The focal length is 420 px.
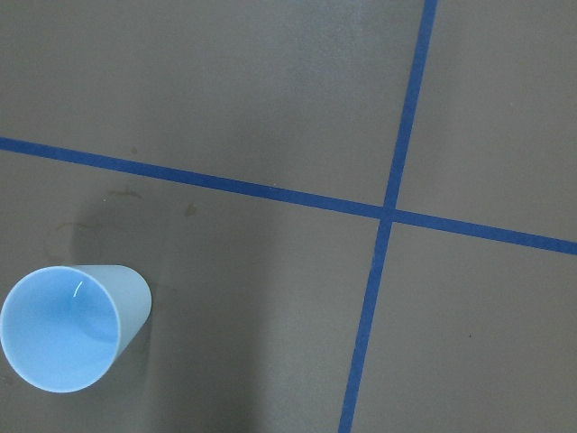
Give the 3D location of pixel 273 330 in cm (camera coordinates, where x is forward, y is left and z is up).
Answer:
(33.1, 1.2, -9.2)

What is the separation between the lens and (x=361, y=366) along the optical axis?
0.331 m

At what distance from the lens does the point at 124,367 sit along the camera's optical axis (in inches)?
13.21

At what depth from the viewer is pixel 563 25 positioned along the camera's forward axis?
32.0 cm

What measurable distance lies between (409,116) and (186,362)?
263 millimetres

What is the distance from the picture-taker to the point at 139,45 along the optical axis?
32.9 cm

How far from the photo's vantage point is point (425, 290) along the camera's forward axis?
1.077 ft

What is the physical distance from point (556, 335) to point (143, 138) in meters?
0.362

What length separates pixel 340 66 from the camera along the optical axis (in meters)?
0.325

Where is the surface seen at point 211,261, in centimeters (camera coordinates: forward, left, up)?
(33.1, 6.2, -3.7)

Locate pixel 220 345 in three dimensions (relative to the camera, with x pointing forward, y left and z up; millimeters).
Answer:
(333, 55, -105)

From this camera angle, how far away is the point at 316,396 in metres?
0.332

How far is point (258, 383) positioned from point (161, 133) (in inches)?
8.43

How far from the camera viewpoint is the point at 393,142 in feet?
1.069

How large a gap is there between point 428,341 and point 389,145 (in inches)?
6.21

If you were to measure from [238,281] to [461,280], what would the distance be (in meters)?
0.176

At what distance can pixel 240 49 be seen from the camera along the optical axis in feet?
1.073

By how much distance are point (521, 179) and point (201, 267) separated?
0.856ft
